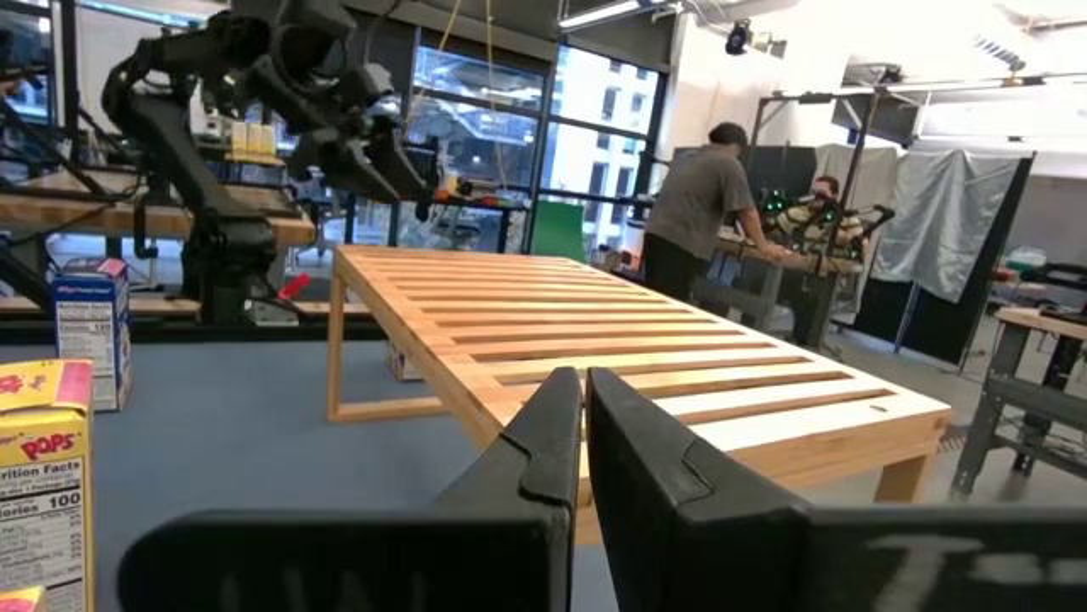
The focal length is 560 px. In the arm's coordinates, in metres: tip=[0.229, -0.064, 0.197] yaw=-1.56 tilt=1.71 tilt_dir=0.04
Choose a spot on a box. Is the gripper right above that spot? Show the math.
Box: at (46, 560)
Spot straight below the gripper: below the image
Gap right in the image ~ -0.219 m
Gap up in the image ~ 0.125 m
Image right, in the arm's axes = (cos(yaw), sin(yaw)) = (cos(-1.56), sin(-1.56)) = (0.011, -1.000)
Image up, in the arm's axes = (-sin(yaw), cos(yaw)) = (1.000, 0.011)
Move = gap right * image right + gap up * image up = -0.219 * (0.011, -1.000) + 0.125 * (1.000, 0.011) = (0.123, 0.220) m
Goal = tip + move = (0.229, -0.064) + (0.123, 0.220) = (0.352, 0.156) m
Length of the move = sqrt(0.123**2 + 0.220**2) = 0.252 m
Lined up (within 0.02 m)? 0.252 >= 0.02, so no
